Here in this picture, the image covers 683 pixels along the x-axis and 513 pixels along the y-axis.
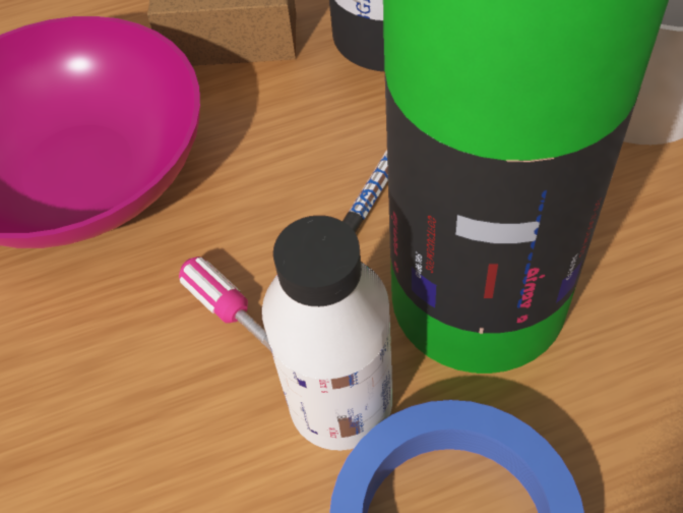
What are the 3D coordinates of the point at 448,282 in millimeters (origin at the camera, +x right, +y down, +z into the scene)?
(43, 10, 332)

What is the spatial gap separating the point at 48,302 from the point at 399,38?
26.1cm

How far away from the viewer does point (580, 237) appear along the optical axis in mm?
316

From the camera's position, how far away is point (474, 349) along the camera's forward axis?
371 mm

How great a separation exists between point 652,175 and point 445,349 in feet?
0.541

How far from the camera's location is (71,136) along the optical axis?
488mm

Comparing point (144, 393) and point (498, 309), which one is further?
point (144, 393)

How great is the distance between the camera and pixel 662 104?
435 mm

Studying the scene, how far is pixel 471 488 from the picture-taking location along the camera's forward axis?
14.20 inches

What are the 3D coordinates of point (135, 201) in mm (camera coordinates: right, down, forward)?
(-101, -27, 406)

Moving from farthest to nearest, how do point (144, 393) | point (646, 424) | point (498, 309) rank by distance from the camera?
point (144, 393) > point (646, 424) > point (498, 309)

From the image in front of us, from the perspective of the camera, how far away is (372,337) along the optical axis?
0.304 meters

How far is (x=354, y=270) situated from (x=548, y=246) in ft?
0.255

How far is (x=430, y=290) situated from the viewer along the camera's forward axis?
13.64 inches

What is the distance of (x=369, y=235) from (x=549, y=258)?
0.465ft

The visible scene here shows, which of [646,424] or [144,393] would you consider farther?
[144,393]

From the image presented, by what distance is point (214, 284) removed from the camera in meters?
0.409

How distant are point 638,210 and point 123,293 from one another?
27.5cm

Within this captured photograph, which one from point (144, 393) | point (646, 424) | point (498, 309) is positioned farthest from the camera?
point (144, 393)

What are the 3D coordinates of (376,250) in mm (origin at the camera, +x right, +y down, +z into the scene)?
(18, -3, 433)

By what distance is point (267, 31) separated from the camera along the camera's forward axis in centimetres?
49.7

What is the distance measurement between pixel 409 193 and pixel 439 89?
0.211ft
